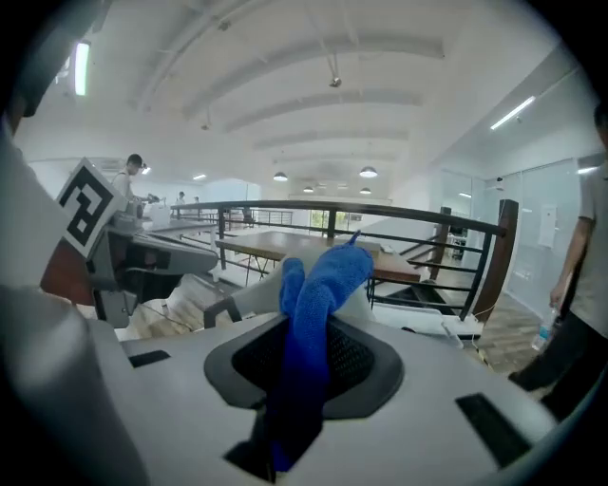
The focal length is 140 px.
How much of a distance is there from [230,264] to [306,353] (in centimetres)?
206.1

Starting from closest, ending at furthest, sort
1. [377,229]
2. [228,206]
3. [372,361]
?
[372,361] → [228,206] → [377,229]

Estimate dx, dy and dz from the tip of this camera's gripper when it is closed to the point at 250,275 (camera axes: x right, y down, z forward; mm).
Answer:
(-674, 362, 1565)

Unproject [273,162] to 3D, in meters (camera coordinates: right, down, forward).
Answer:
(-1.368, -3.294, 5.472)

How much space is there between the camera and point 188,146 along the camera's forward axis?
125.63 inches

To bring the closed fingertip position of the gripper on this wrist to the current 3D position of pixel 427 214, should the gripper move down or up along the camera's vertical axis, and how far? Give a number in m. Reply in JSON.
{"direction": "up", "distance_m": 0.244}

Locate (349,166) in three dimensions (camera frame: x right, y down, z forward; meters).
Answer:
(1.643, -2.880, 5.016)

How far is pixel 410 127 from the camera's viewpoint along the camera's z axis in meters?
2.626

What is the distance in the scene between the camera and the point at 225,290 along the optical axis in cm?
147.7

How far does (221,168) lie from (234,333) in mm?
6060

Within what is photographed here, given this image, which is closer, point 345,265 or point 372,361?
point 372,361

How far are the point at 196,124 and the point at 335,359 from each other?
505.3 centimetres

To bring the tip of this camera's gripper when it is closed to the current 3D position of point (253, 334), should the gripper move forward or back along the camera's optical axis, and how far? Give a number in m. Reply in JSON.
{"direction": "back", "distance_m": 0.039}

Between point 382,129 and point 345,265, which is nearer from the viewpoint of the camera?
point 345,265

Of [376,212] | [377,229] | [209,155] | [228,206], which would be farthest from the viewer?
[209,155]

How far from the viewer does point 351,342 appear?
0.065 m

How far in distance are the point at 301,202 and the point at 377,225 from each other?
5.318 ft

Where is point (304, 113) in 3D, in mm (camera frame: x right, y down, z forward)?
(-39, -3183, 2864)

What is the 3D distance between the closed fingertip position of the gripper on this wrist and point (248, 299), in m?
0.441

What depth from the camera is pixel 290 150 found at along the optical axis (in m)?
4.600

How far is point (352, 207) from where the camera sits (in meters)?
1.032

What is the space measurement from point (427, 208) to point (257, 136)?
5.048 m

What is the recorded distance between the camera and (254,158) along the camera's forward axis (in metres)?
4.899

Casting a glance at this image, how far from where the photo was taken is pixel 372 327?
2.86 inches

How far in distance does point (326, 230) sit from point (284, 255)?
676 millimetres

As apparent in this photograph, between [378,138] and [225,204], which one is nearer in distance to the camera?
[225,204]

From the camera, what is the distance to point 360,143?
382.7 cm
